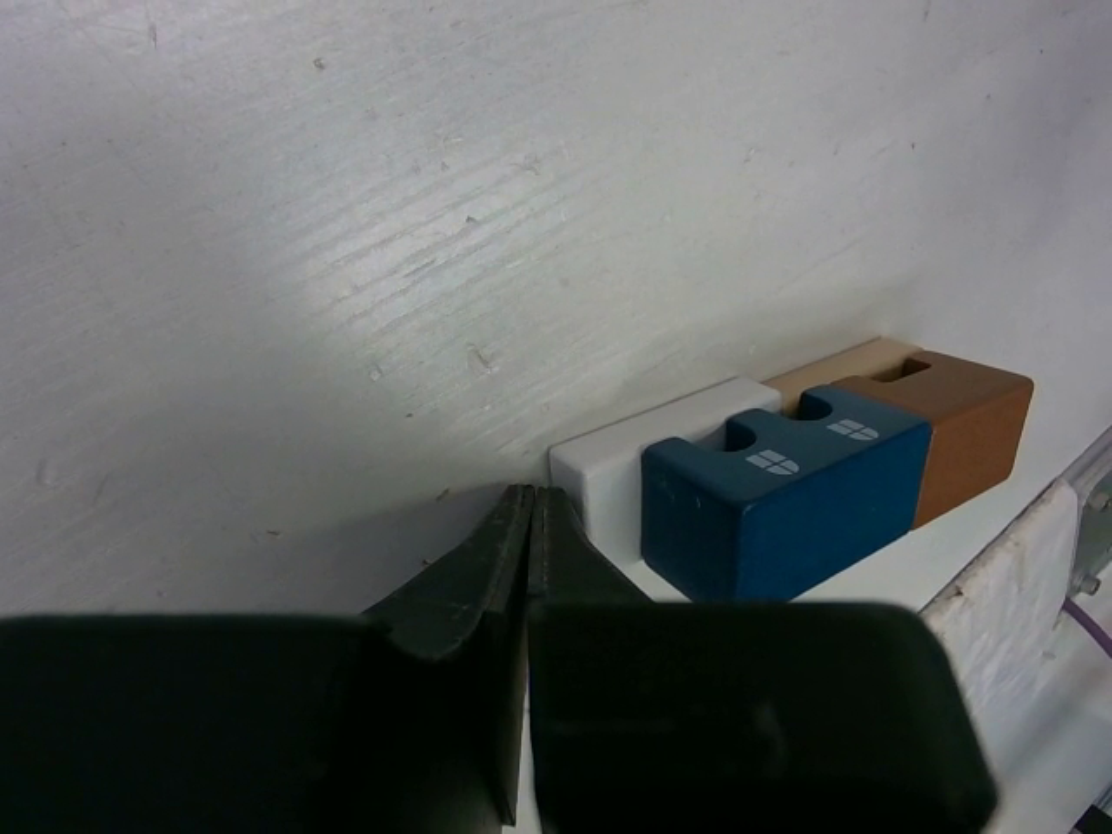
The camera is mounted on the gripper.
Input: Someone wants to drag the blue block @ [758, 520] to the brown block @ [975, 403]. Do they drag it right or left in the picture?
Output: right
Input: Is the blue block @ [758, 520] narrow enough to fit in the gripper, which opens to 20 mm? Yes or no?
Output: no
